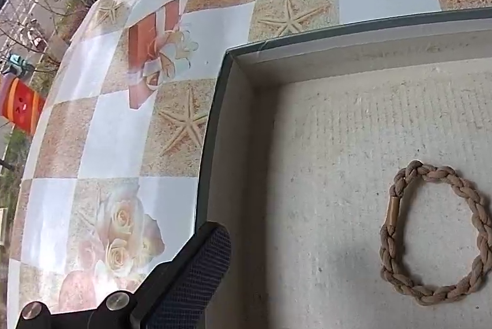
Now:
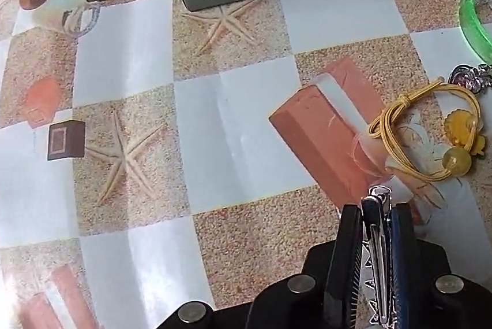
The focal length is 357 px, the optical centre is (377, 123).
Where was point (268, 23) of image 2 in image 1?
out of view
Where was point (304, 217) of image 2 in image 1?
out of view
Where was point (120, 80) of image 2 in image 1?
out of view
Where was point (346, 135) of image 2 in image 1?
out of view
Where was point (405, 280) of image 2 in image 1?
on the gripper
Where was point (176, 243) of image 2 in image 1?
out of view
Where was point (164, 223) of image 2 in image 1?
out of view
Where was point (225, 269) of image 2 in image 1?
out of view
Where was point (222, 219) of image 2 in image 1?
out of view
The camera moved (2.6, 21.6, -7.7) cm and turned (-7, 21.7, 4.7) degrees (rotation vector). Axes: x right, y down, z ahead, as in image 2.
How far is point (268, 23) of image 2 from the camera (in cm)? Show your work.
Match in image 1: out of view, so can't triangulate
Estimated depth ≈ 17.6 cm
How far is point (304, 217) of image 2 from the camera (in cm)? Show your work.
Match in image 1: out of view, so can't triangulate
Estimated depth ≈ 14.5 cm
